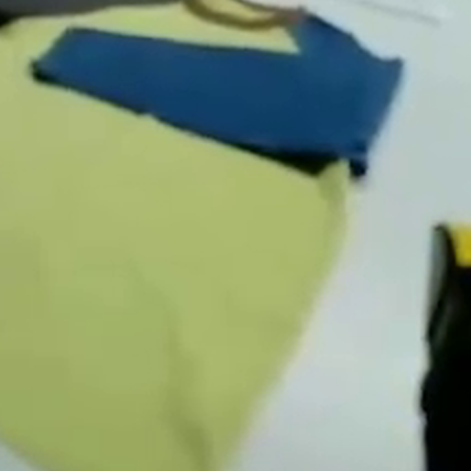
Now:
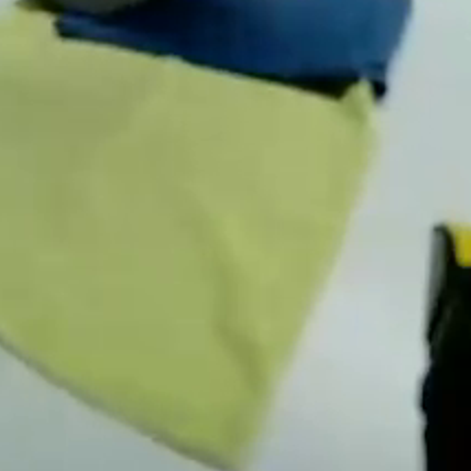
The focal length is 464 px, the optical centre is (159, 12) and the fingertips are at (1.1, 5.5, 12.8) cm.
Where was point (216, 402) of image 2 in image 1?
out of view
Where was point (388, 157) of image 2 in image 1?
[361, 242]
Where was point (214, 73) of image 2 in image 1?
[190, 137]
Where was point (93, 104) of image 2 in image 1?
[62, 159]
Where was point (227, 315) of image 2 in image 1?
[178, 400]
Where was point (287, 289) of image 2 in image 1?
[240, 382]
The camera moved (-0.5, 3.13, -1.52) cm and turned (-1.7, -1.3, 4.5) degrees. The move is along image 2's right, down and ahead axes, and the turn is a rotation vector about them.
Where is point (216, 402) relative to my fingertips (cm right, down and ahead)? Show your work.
In image 1: out of view, so can't triangulate
Depth ≈ 13.5 cm
Right of the camera ≈ 2.3 cm
Down from the camera ≈ 15.5 cm
From the fingertips = (right, down, depth) − fingertips = (2.3, 15.5, 13.5) − (1.1, 5.5, 12.8) = (1.2, 10.0, 0.7) cm
Is that point where the fingertips would close? no
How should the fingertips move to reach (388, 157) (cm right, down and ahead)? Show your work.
In image 1: (361, 242)
Lens distortion: too large to triangulate
Depth ≈ 23.9 cm
Right of the camera ≈ 13.4 cm
Down from the camera ≈ 8.5 cm
From the fingertips = (right, down, depth) − fingertips = (13.4, 8.5, 23.9) − (1.1, 5.5, 12.8) = (12.3, 3.0, 11.1) cm
Is that point where the fingertips would close? no
